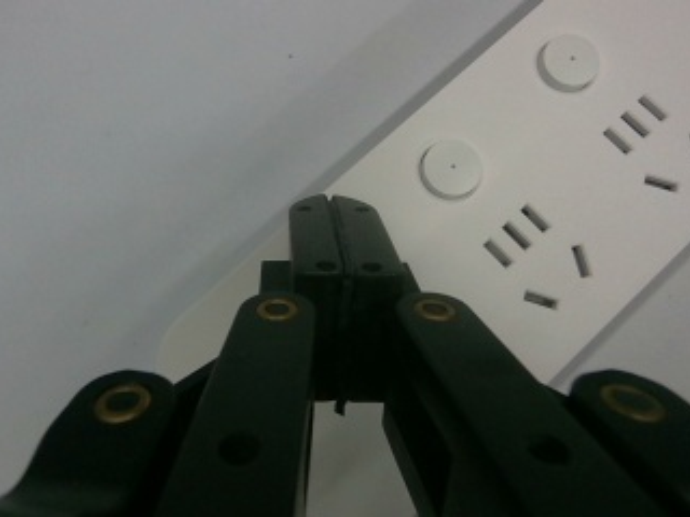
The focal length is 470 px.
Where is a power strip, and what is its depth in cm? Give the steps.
Location: (559, 171)
Endpoints: (492, 47), (686, 244)
Size in pixels = √((686 − 492)² + (244 − 47)²) = 276 px
True size ≈ 6.6 cm
Depth = focal length × true size ÷ size in pixels = 470 × 6.6 ÷ 276 = 11.2 cm
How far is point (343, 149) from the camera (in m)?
0.147
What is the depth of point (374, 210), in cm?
11.0
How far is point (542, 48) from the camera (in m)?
0.117
